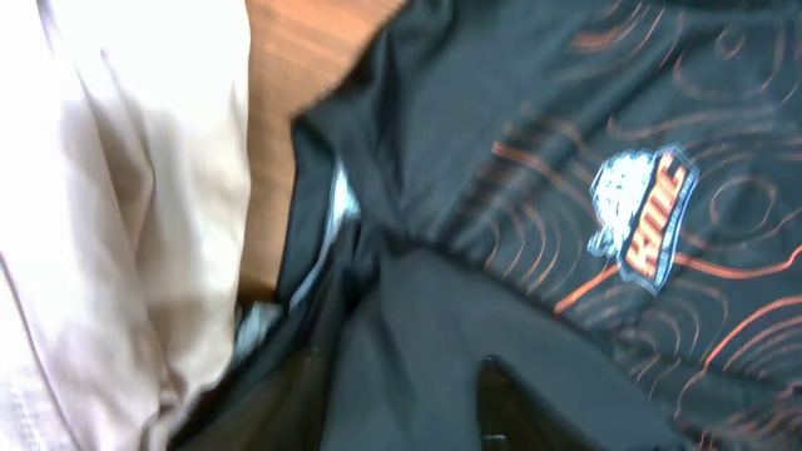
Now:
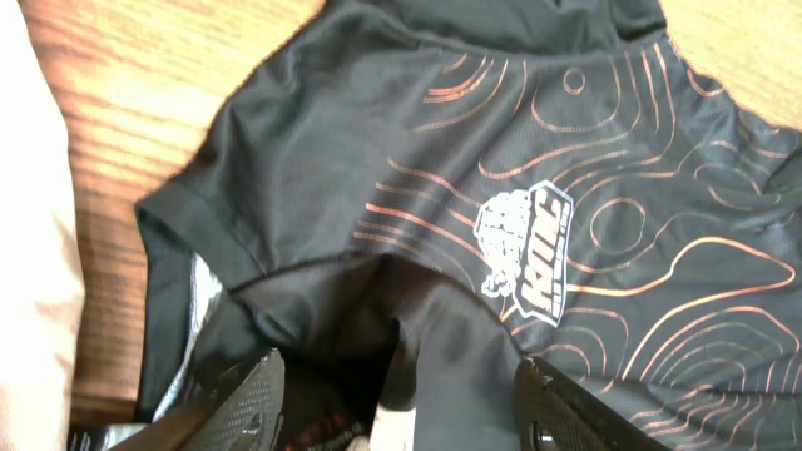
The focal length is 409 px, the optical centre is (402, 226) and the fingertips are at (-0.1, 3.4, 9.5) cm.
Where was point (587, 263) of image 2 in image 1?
[699, 238]
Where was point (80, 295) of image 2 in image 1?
[248, 188]
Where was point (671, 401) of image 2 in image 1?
[761, 399]
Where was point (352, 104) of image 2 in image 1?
[497, 43]
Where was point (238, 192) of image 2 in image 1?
[386, 115]
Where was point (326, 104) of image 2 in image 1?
[473, 40]
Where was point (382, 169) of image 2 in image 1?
[515, 113]
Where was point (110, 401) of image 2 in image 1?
[256, 282]
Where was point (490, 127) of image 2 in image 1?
[630, 83]
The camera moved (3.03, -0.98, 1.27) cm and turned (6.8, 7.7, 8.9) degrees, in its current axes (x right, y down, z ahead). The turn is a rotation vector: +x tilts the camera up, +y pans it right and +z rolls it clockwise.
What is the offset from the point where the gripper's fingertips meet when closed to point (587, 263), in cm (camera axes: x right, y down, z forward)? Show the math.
Match in image 1: (699, 238)
Lens distortion: small, but the parallax is too slight for a reliable depth
Depth: about 23.1 cm
Right of the camera = (x - centre x) * depth / focal length = (587 - 402) * 23.1 / 409 = 10.4 cm
Down from the camera = (y - centre y) * depth / focal length = (263 - 226) * 23.1 / 409 = 2.1 cm
From the fingertips = (right, down, depth) - fingertips = (10.4, 2.1, 23.1) - (-0.1, 3.4, 9.5) = (10.5, -1.3, 13.6) cm
Is that point where the fingertips would close? no
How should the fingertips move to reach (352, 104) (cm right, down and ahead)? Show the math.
Match in image 1: (497, 43)
Lens distortion: small
Corrected for the turn = (497, 43) rotated by (-6.8, -7.7, -8.9) degrees = (414, 94)
Disparity in x = 414 - 352 = 62 px
Pixels from centre = 414 - 402 = 12 px
Depth = (focal length * move right - pixels from centre * move ahead) / disparity = (409 * 3.03 - 12 * 1.27) / 62 = (1239.27 - 15.24) / 62 = 1224.03 / 62 = 19.7 cm
Right of the camera = (x - centre x) * depth / focal length = (352 - 402) * 19.7 / 409 = -2.4 cm
Down from the camera = (y - centre y) * depth / focal length = (104 - 226) * 19.7 / 409 = -5.9 cm
From the fingertips = (right, down, depth) - fingertips = (-2.4, -5.9, 19.7) - (-0.1, 3.4, 9.5) = (-2.3, -9.3, 10.2) cm
Is that point where the fingertips would close? no
